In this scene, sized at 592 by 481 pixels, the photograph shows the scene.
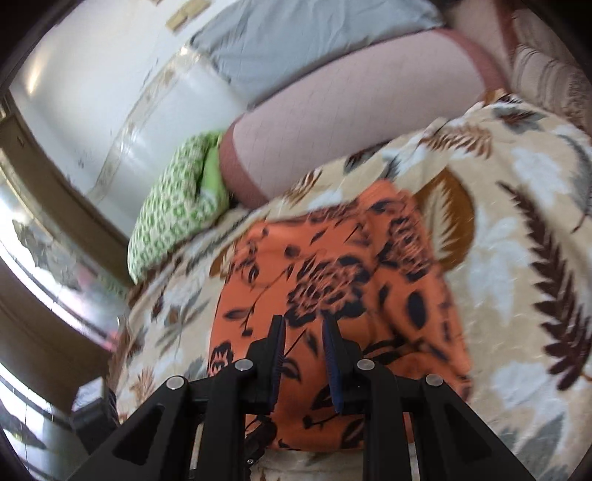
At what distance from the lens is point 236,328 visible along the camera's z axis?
0.637ft

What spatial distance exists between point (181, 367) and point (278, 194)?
430 millimetres

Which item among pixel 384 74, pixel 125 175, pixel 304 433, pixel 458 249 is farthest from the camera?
pixel 125 175

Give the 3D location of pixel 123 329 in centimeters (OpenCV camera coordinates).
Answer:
(-56.1, 21.9, 53.4)

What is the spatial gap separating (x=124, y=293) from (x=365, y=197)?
1.217 m

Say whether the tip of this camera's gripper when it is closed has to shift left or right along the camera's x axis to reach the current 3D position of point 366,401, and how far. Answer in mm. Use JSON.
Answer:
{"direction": "right", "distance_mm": 20}

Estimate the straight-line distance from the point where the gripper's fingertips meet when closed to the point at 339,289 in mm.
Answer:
47

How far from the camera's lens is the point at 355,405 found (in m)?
0.063

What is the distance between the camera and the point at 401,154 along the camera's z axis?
32.0 centimetres

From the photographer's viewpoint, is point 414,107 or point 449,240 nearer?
point 449,240

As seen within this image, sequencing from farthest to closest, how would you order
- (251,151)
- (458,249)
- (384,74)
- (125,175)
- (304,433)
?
(125,175), (251,151), (384,74), (458,249), (304,433)

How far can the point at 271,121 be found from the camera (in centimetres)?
45.2

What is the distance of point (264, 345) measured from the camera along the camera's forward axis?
0.093 m

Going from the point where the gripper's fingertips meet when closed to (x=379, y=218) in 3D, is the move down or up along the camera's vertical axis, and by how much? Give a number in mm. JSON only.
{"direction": "up", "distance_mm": 78}

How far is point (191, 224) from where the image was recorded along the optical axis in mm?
515

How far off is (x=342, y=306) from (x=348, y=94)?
445 mm

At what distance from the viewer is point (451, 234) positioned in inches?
7.93

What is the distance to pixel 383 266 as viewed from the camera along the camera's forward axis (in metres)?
0.183

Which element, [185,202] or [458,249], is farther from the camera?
[185,202]

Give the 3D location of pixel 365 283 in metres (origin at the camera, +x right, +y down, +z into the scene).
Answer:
(0.049, 0.017, 0.166)

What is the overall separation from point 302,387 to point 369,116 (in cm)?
47.9

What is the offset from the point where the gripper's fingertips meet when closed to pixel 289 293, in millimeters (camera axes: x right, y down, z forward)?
(-11, -9, 60)

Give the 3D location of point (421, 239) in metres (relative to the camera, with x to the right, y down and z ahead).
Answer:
(0.105, -0.018, 0.176)

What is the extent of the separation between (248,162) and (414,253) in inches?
18.01

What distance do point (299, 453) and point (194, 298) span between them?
0.371 m

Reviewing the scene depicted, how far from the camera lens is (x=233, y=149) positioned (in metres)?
0.512

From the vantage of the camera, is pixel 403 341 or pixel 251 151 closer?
pixel 403 341
